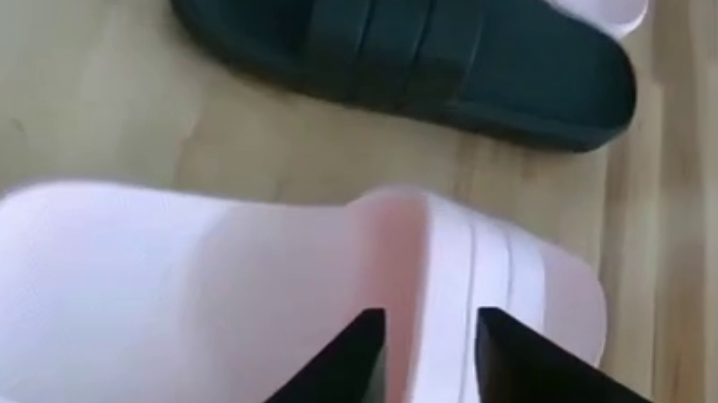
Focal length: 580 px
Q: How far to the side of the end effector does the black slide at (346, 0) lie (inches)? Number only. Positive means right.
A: -1.0
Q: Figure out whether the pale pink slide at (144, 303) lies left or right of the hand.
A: left
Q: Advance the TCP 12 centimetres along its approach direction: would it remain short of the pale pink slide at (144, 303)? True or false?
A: false
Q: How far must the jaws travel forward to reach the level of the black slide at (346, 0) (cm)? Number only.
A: 14.7
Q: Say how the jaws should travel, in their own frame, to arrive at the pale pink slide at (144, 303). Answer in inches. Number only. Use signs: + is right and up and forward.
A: (-3.4, -1.2, 2.7)
